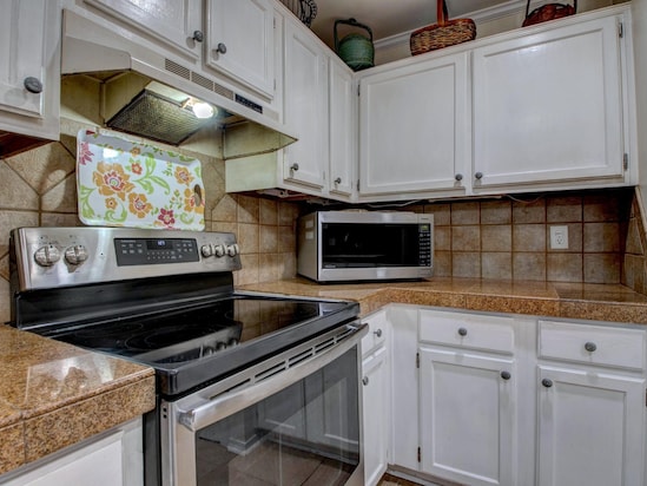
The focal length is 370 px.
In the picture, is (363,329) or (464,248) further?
(464,248)

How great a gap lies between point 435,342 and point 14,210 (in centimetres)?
145

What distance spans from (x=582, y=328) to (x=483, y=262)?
740mm

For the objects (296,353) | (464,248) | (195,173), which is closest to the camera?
(296,353)

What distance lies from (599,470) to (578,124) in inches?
50.9

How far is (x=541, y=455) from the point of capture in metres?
1.32

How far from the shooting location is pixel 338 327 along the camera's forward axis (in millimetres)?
1112

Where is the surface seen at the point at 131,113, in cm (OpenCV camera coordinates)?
(-60, -40, 114)

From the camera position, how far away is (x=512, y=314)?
1.36 meters

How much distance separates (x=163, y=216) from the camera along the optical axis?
50.8 inches

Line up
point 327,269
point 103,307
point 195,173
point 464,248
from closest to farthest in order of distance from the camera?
point 103,307 → point 195,173 → point 327,269 → point 464,248

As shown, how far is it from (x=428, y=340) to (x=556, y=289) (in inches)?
22.6

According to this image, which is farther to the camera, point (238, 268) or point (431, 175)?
point (431, 175)

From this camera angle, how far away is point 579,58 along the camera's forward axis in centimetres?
154

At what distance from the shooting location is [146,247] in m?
1.16

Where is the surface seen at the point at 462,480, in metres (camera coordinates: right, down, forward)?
(0.54, 0.93, 1.45)

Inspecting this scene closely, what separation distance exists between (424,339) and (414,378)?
0.57 feet

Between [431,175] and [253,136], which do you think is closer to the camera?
[253,136]

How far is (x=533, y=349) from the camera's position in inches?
52.4

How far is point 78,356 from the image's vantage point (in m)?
0.65

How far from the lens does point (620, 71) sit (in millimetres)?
1476

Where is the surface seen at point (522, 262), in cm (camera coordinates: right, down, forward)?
(101, 10, 188)

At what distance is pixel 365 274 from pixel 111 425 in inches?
50.6
